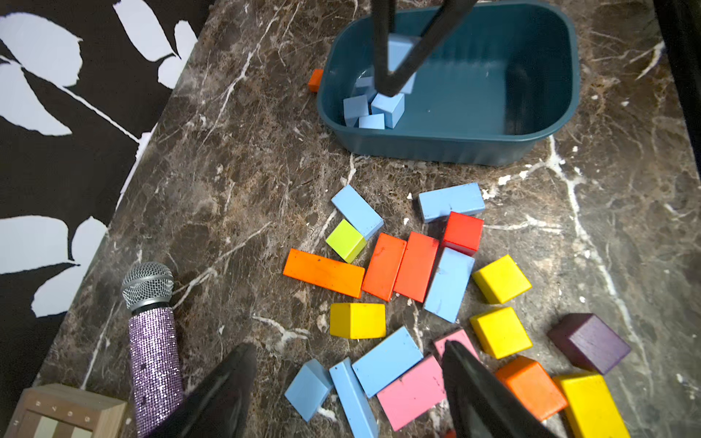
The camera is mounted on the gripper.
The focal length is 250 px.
To centre the yellow cube at (500, 330) in the next shot, should the wrist yaw left or right?
right

If the yellow cube at (500, 330) and the light blue cube at (310, 388) traded places, would the yellow cube at (500, 330) then be on the right or left of the light blue cube at (310, 388) in the photo?
left

